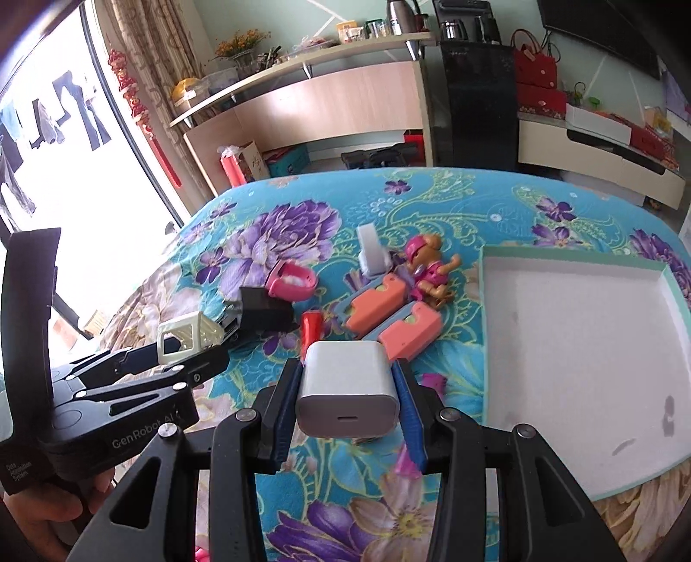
Please compare the spot at (123, 248) and the spot at (334, 186) and say which is nearer to the camera. spot at (334, 186)
Which is closest to the camera between the spot at (142, 365) and the spot at (498, 97)? spot at (142, 365)
Depth estimate for the spot at (450, 286), please. Answer in mm. 252
distance camera the spot at (209, 341)
Answer in mm. 164
